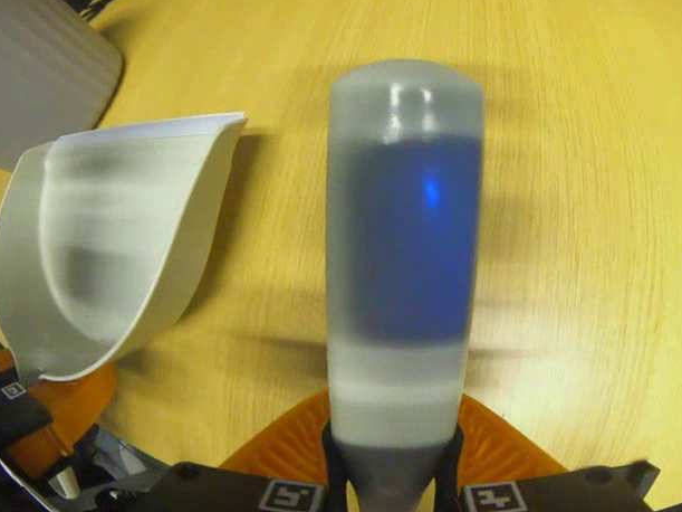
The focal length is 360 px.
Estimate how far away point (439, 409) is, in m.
0.084
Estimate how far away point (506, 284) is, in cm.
16.6
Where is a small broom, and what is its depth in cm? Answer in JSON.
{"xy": [403, 224], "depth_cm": 7.4}
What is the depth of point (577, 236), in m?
0.164
